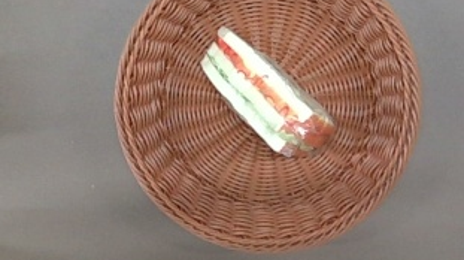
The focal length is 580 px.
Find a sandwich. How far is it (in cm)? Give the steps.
Location: (269, 100)
Endpoints: (242, 116), (285, 73)
Size in the image = √((285 - 242)² + (116 - 73)²) = 61 px
True size ≈ 5.4 cm
Depth = focal length · true size / size in the image = 580 · 5.4 / 61 = 51.3 cm
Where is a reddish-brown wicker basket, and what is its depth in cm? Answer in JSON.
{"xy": [296, 3], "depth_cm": 58.1}
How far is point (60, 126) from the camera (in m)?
0.617
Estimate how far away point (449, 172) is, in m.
0.616
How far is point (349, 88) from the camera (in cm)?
59.2
